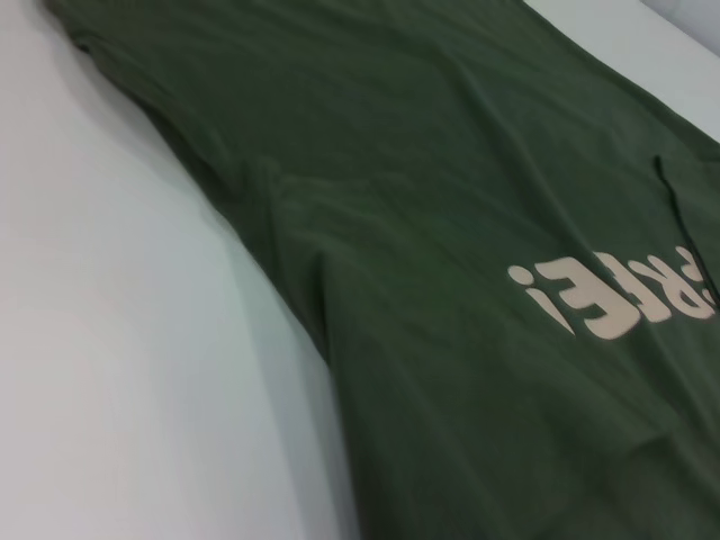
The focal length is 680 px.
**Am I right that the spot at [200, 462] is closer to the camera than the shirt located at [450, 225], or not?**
Yep.

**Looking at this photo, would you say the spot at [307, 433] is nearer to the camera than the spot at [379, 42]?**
Yep.

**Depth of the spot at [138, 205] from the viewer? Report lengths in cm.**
29.8 cm.

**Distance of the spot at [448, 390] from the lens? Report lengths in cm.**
26.6 cm.

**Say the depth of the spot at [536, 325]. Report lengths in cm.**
32.0 cm.

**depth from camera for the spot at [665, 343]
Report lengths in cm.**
34.8 cm.

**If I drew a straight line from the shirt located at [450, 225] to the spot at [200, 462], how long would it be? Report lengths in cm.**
19.5 cm.

